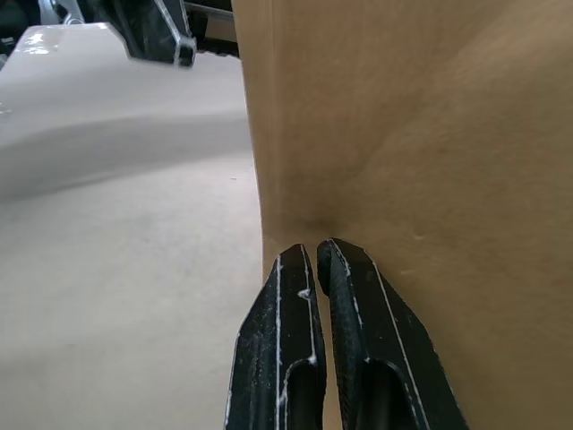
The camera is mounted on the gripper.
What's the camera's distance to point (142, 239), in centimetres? approx. 20.5cm
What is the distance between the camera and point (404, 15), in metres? approx. 0.069m
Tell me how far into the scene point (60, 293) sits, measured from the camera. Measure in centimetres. approx. 18.1cm
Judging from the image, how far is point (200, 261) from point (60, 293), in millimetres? approx. 73mm
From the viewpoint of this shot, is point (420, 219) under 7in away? yes
